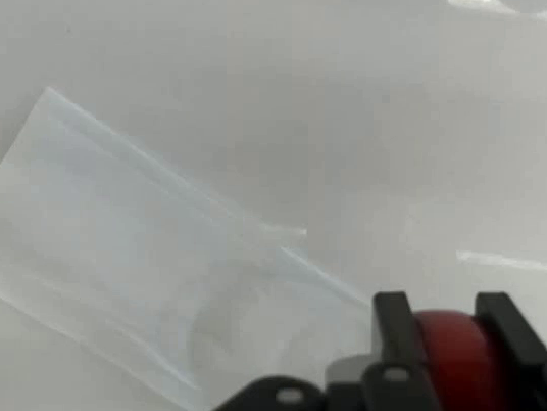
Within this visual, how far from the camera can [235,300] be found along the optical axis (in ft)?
0.902

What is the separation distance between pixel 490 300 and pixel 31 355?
0.197 m

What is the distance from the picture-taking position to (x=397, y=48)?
240mm

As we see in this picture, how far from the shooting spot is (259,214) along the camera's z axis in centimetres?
26.3

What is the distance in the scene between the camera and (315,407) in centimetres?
11.6

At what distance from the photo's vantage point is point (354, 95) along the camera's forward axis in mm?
246

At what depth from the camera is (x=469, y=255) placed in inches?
10.30

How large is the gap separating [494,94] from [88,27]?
132 mm

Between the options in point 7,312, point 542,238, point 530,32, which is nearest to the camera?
point 530,32

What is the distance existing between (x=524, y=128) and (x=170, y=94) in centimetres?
11.7

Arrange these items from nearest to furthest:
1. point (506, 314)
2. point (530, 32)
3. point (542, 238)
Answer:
point (506, 314), point (530, 32), point (542, 238)

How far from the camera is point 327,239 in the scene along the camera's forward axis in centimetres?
26.4

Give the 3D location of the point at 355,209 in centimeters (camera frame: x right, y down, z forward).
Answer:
(2.9, 0.1, 25.9)

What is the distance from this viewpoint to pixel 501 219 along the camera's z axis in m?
0.256

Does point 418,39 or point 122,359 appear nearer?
point 418,39

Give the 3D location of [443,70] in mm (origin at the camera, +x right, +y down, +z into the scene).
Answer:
(55, -43, 241)

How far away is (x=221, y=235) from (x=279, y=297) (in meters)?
0.031

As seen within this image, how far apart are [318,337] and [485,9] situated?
0.421ft

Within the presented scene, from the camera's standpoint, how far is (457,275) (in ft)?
0.869

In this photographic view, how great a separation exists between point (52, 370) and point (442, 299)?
0.499 feet

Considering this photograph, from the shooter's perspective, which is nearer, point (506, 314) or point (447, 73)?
point (506, 314)

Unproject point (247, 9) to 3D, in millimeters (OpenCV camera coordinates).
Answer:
(-8, -61, 240)

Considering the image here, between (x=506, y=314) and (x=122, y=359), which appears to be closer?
(x=506, y=314)
